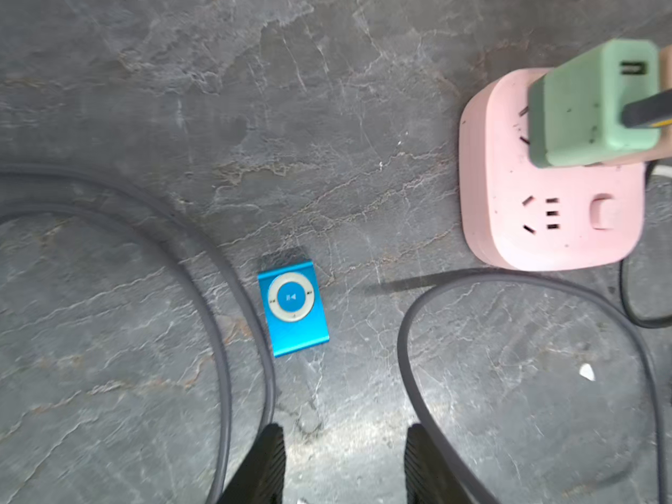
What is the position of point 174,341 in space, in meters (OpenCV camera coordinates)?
(-0.079, 0.041, 0.177)

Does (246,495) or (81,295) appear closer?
(246,495)

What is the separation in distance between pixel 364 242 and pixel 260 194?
6.0cm

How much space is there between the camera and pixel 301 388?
19.1cm

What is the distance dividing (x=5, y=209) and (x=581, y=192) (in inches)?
10.84

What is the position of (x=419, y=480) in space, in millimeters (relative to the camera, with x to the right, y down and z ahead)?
(17, 43, 74)

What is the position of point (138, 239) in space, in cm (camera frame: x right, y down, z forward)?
(-9.4, -0.6, 17.1)

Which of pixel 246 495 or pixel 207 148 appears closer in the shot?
pixel 246 495

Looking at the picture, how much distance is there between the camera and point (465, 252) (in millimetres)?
207

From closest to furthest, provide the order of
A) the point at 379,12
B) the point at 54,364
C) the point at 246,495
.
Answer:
the point at 246,495 < the point at 54,364 < the point at 379,12

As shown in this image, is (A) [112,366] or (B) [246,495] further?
(A) [112,366]

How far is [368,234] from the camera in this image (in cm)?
19.4

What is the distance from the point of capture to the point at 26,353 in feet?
0.541

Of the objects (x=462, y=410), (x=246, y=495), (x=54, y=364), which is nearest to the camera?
(x=246, y=495)

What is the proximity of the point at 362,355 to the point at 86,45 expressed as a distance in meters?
0.194

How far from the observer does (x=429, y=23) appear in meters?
0.195

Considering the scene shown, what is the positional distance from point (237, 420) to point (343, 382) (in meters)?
0.057

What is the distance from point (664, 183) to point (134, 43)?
32.3 centimetres

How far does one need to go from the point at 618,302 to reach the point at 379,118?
0.624 feet

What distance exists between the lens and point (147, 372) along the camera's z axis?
0.176m

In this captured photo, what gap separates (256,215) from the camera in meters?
0.182

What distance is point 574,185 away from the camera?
0.184 m

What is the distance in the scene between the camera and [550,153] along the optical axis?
163 millimetres
